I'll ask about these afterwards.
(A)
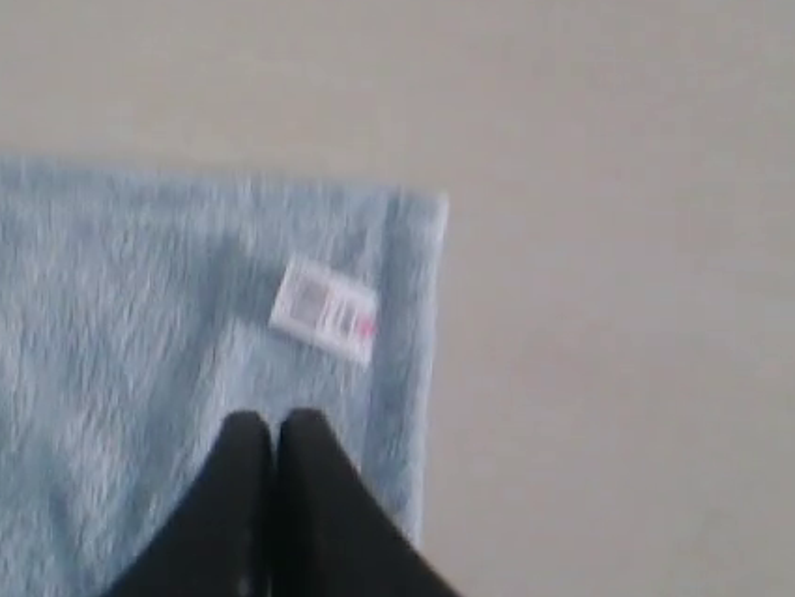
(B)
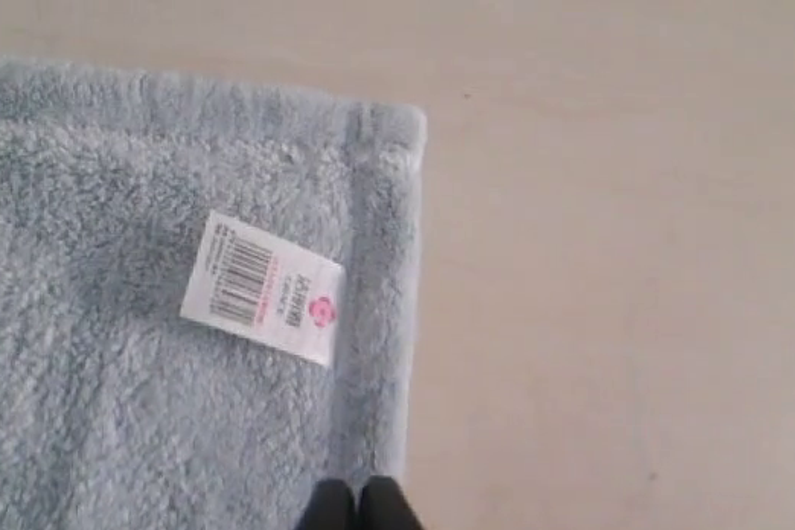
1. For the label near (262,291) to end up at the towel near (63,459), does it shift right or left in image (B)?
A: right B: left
B
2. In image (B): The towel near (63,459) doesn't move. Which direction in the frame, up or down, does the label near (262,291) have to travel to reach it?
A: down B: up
A
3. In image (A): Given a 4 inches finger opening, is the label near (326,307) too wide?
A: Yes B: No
B
